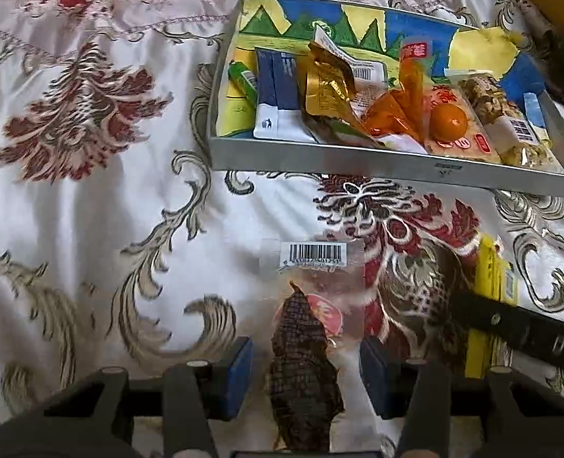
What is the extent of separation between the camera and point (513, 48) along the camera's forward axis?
398 millimetres

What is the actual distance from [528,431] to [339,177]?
249 millimetres

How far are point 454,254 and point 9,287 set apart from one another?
0.951ft

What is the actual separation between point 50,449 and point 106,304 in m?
0.148

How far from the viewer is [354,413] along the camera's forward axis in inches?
7.16

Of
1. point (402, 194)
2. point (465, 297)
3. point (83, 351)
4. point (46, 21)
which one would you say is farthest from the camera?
point (46, 21)

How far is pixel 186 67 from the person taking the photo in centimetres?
34.4

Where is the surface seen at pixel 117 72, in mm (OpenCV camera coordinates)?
(-153, -145, 317)

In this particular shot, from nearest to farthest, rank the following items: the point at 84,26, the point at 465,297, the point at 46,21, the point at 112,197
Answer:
the point at 465,297 → the point at 112,197 → the point at 46,21 → the point at 84,26

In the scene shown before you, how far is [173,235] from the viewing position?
242mm

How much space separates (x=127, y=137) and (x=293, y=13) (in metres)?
0.262

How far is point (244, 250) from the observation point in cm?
23.7

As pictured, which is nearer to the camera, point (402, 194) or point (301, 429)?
point (301, 429)

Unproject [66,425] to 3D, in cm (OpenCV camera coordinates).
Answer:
(-4.4, 3.8, 6.2)

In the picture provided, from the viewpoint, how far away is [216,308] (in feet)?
0.660

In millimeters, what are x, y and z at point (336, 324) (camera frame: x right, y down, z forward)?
(30, 53, 210)

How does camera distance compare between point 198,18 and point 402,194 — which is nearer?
point 402,194

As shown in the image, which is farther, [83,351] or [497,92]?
[497,92]

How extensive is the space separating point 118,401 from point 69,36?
410 millimetres

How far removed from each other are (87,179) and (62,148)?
48mm

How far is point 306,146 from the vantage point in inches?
10.79

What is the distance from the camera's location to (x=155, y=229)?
242 mm

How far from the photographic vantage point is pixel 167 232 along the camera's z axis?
0.798 feet
